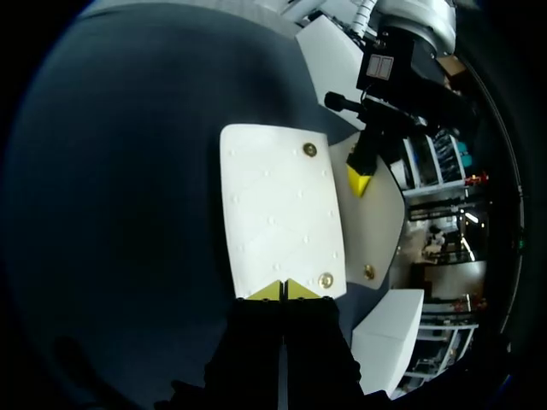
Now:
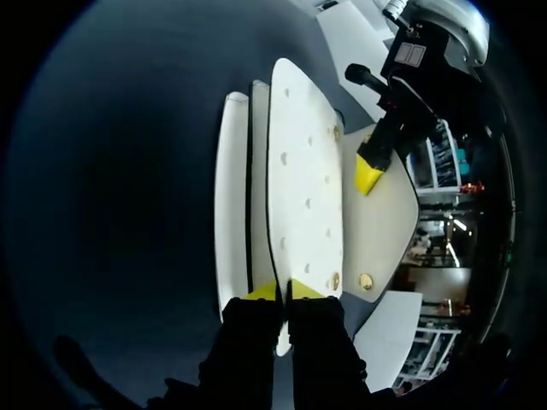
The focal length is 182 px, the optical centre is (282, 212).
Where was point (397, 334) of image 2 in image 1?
[398, 331]
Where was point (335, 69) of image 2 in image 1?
[313, 87]
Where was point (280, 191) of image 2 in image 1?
[245, 209]
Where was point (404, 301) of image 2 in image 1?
[404, 299]
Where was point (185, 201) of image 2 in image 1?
[191, 218]
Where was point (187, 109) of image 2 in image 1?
[186, 156]
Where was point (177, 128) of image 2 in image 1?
[181, 170]
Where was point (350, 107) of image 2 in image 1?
[332, 121]
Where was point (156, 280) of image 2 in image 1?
[173, 270]
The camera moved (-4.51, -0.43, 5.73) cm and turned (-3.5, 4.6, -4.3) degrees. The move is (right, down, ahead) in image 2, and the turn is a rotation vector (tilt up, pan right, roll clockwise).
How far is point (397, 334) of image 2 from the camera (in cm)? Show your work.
Match in image 1: (398, 331)
Lens distortion: too large to triangulate
Estimated depth ≈ 28.9 cm
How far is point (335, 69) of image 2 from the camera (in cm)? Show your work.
Match in image 1: (313, 87)
Lens distortion: too large to triangulate
Estimated depth ≈ 31.4 cm
